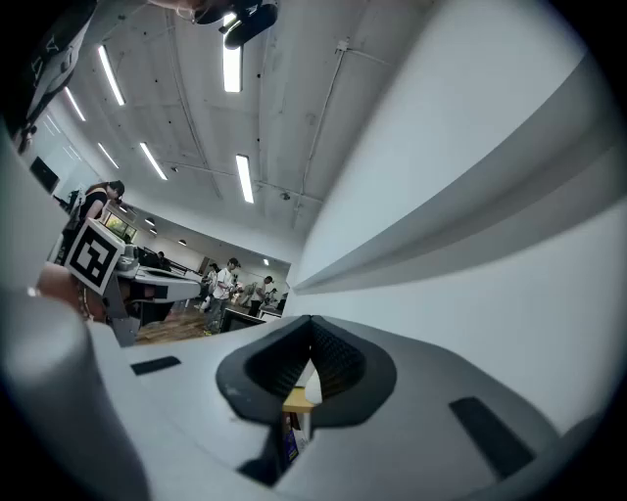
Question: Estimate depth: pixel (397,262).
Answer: 603 mm

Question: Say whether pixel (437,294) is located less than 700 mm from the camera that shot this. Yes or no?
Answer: Yes

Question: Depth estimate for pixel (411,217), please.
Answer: 405 mm

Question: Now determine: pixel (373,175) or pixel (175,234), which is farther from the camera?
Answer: Pixel (175,234)

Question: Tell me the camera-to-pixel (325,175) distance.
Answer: 2238 mm

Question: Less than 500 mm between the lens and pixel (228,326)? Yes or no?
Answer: No

